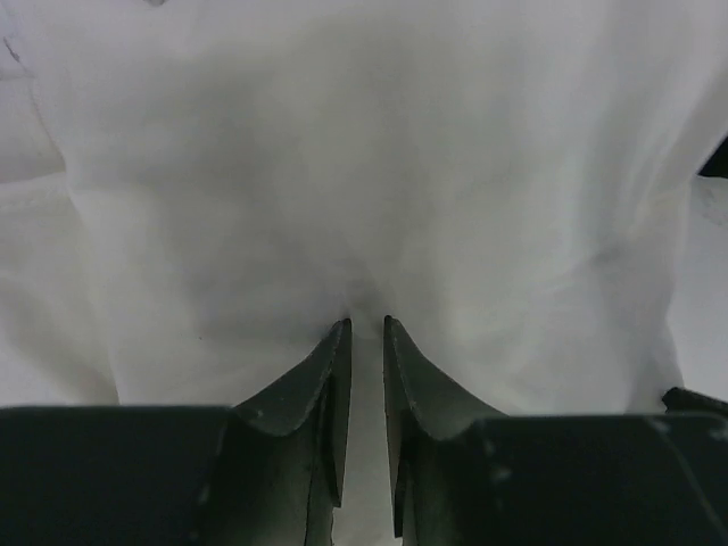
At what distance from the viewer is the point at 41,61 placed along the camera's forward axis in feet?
0.372

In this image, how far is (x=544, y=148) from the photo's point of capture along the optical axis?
15.1 cm

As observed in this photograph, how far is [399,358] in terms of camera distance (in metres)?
0.106

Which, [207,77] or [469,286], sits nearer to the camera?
[207,77]

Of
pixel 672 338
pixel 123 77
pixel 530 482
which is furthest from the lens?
pixel 672 338

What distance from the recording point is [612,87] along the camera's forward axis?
0.499ft

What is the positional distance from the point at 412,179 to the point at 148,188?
3.06 inches

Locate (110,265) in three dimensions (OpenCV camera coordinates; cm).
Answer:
(-7.4, -0.3, 12.5)

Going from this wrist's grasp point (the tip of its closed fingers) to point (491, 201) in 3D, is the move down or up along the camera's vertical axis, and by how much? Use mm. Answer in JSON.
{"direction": "up", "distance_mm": 43}

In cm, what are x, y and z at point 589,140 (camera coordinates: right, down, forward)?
(7.7, -4.7, 15.5)

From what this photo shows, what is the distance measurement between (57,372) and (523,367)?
0.155m

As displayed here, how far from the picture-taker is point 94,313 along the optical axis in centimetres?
12.8

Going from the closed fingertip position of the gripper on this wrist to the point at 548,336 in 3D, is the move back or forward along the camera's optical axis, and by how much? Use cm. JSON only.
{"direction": "forward", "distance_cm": 1.8}

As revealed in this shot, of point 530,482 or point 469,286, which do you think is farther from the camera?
point 469,286

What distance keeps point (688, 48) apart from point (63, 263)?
8.44 inches

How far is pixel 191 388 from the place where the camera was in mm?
138

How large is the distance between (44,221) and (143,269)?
2.9 centimetres

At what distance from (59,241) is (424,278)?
109 mm

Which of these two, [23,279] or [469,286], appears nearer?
[23,279]

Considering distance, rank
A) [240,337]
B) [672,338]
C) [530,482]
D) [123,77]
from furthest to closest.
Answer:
[672,338] → [240,337] → [123,77] → [530,482]

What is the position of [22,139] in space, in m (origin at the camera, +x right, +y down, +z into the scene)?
(-0.092, -0.036, 0.116)

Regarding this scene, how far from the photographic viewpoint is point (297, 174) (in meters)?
0.132

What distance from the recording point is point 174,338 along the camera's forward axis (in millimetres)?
132

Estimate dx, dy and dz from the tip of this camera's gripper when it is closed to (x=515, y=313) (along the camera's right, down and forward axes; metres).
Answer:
(0.055, -0.004, 0.014)

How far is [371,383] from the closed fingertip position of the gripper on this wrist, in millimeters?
21

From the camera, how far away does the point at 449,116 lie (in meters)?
0.142
